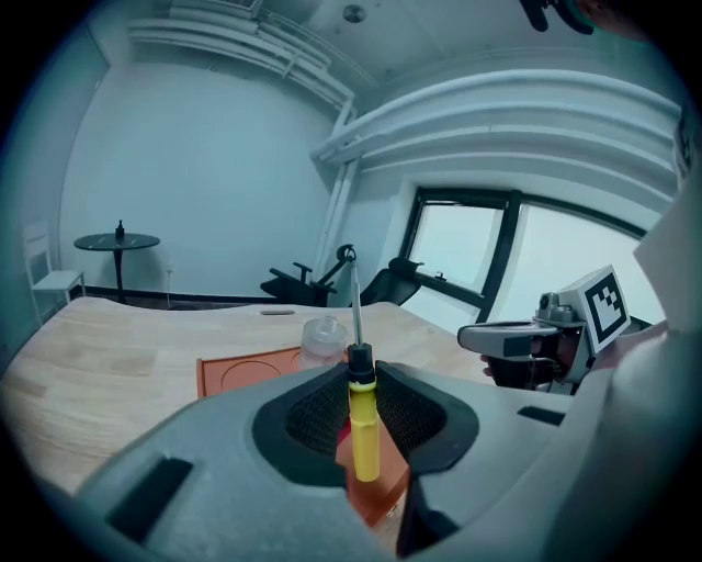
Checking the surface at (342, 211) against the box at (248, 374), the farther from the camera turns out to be the surface at (342, 211).
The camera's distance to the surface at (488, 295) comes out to 3ft.
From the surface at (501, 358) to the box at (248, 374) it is 1ft.
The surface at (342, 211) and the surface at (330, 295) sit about 3ft from each other.
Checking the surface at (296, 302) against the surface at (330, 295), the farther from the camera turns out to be the surface at (330, 295).
